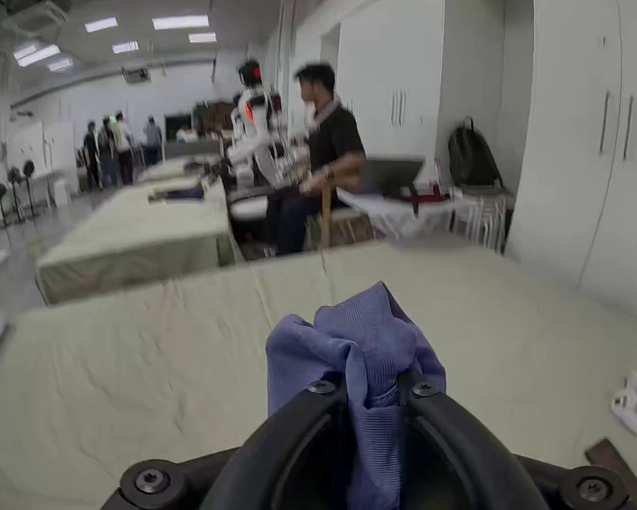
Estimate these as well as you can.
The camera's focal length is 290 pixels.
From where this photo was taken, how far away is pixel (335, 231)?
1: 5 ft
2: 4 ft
1
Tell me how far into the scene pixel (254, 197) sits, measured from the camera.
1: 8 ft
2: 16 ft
1
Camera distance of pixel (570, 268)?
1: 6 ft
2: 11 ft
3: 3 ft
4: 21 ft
3
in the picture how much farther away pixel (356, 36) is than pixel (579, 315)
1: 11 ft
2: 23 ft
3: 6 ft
3
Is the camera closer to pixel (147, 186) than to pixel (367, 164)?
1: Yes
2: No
2
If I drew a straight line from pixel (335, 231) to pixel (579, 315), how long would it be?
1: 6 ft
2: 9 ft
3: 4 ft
3
